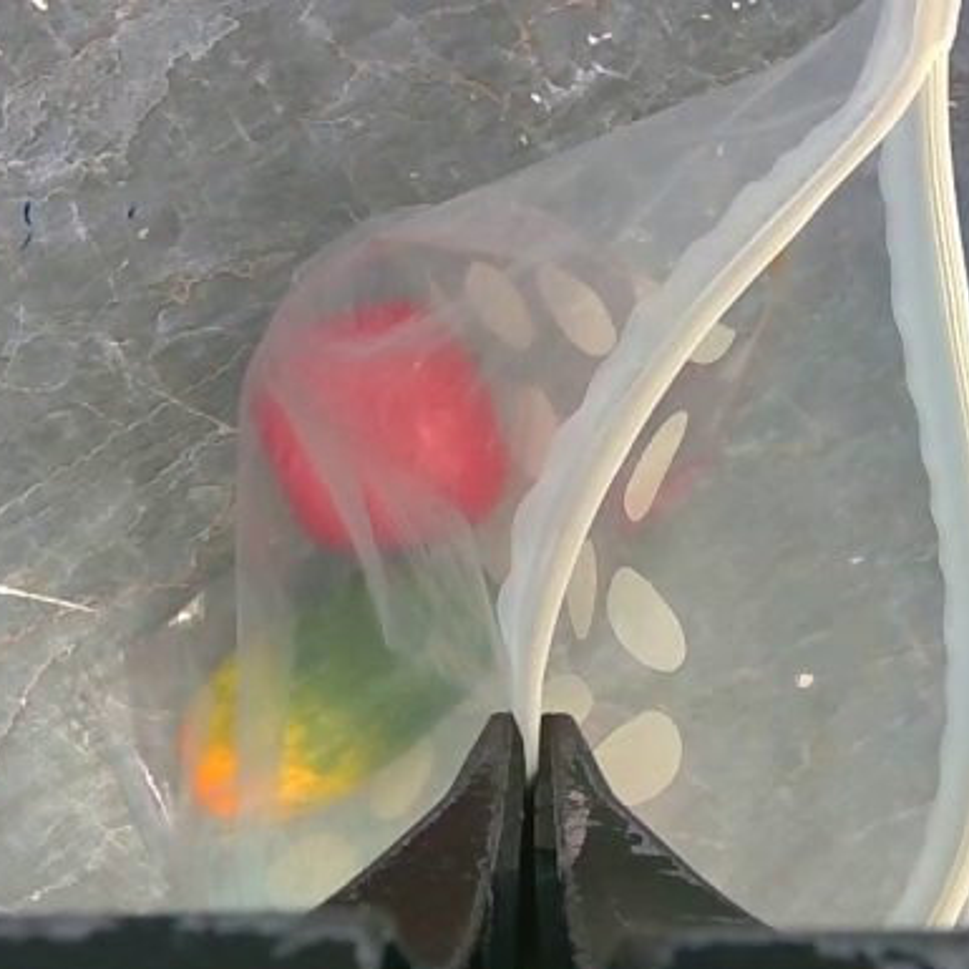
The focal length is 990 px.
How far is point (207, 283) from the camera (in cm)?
33.3
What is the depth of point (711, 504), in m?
0.39
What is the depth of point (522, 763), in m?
0.12
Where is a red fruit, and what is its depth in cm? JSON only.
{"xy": [393, 396], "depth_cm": 32.5}
